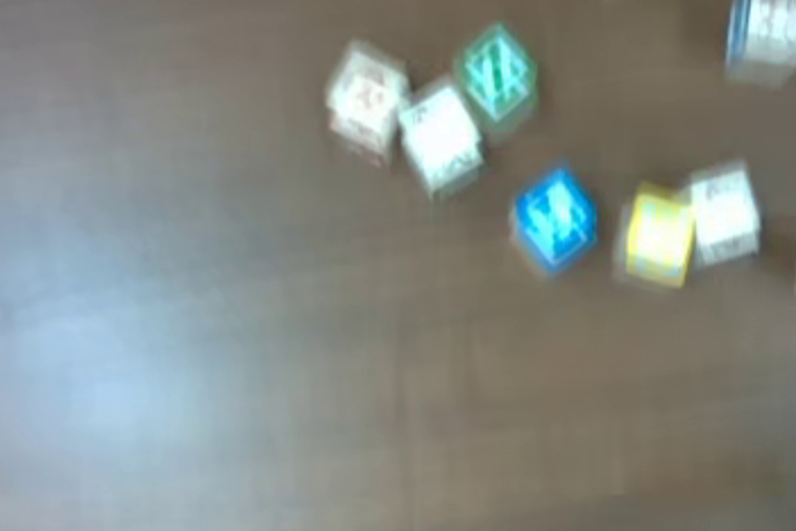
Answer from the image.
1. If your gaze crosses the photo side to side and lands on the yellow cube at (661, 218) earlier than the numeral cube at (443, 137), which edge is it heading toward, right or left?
left
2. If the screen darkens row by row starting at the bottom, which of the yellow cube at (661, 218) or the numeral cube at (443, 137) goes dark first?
the yellow cube
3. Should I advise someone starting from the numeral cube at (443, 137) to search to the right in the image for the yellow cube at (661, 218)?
yes
